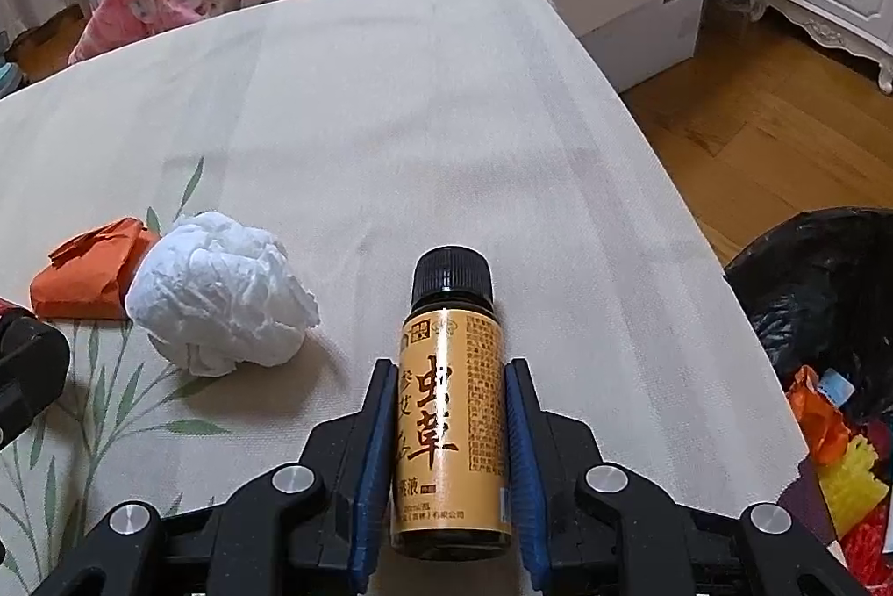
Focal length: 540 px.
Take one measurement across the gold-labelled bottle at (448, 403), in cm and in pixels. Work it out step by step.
True size ≈ 2.1 cm
Edges: (397, 403), (503, 403)
Apparent size = 503 − 397 = 106 px
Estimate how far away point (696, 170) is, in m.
1.051
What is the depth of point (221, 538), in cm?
6.2
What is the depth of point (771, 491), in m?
0.101
